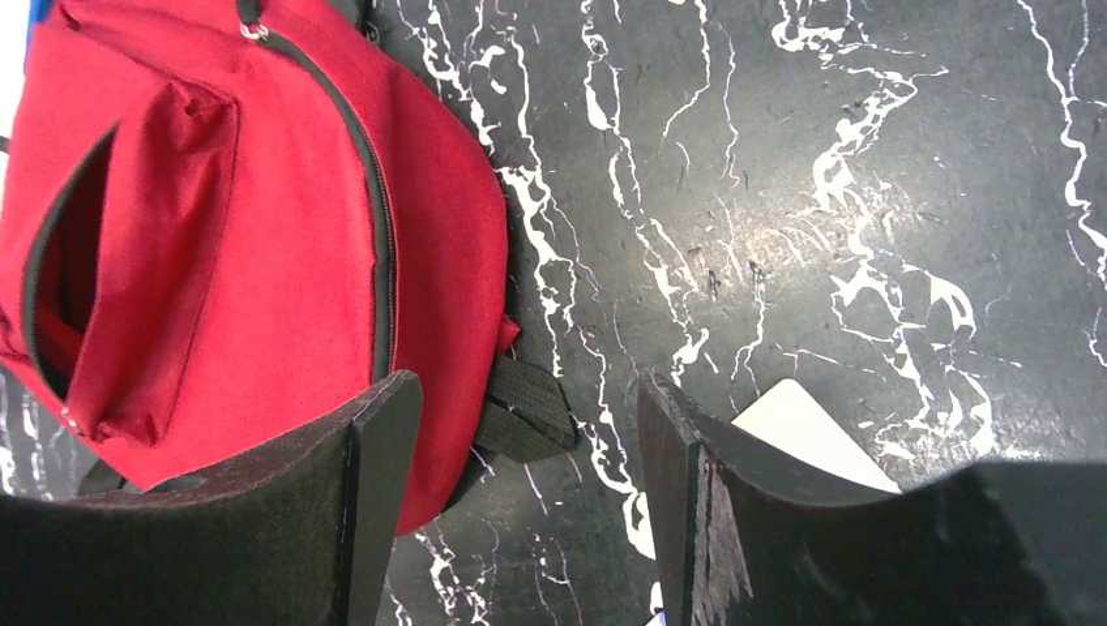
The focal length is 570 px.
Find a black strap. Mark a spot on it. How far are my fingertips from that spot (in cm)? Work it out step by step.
Where the fingertips would meet: at (524, 386), depth ≈ 14.9 cm
Black strap: at (524, 431), depth ≈ 31.8 cm
Forward = object depth - fingertip depth = 31.8 - 14.9 = 16.9 cm
Right of the fingertips ≈ -0.9 cm
Down from the fingertips ≈ 4.5 cm
Straight-line distance = √(forward² + right² + down²) = √(16.9² + (-0.9)² + 4.5²) = 17.5 cm
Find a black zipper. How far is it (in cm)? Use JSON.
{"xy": [274, 42], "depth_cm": 28.3}
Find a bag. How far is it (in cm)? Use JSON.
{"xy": [255, 214], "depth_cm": 31.5}
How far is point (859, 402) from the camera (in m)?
0.26
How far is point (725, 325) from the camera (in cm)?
28.2
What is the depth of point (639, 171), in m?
0.30
